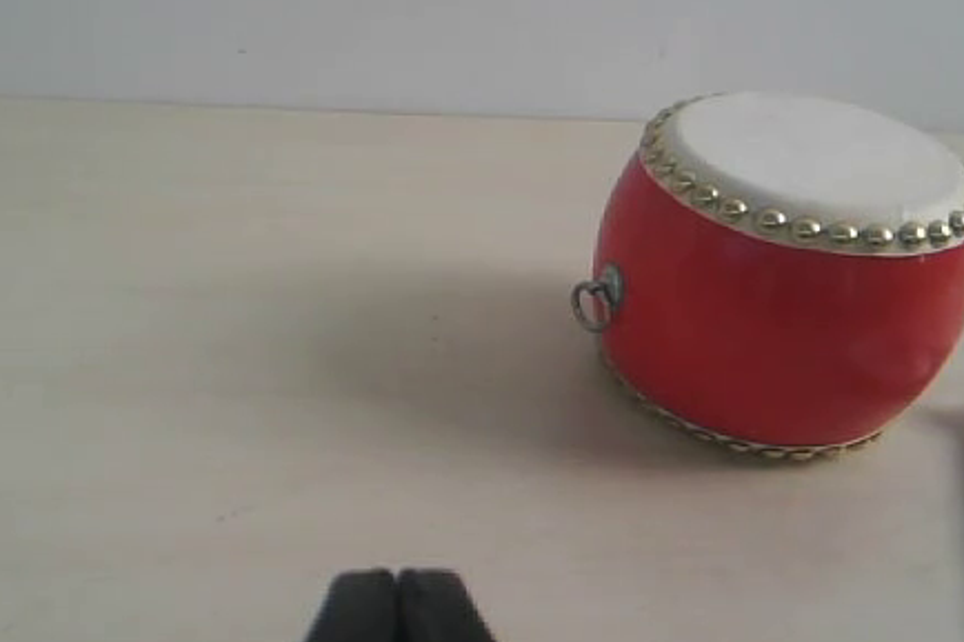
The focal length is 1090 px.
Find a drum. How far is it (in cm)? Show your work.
Location: (776, 296)
Endpoints: (610, 204), (956, 342)
Span in the image = sqrt((956 - 610)^2 + (342 - 204)^2) = 373 px
True span: about 13.3 cm
Distance = focal length * true span / span in the image = 1090 * 13.3 / 373 = 38.9 cm
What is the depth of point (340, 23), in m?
0.635
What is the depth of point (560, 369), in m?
0.459
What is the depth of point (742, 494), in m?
0.402
